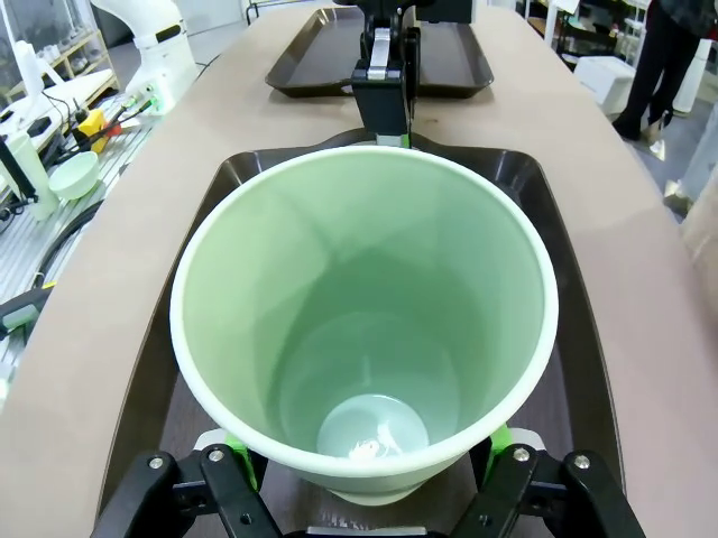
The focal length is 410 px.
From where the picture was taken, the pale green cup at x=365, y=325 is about 16.8cm away.
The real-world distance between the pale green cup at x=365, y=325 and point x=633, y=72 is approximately 274.6cm.
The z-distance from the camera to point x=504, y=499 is 7.9cm.
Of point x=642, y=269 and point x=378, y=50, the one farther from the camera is point x=642, y=269.
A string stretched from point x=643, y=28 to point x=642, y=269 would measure 310.1cm.
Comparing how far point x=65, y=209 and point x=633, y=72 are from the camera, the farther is point x=633, y=72.
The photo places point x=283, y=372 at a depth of 15.0cm.
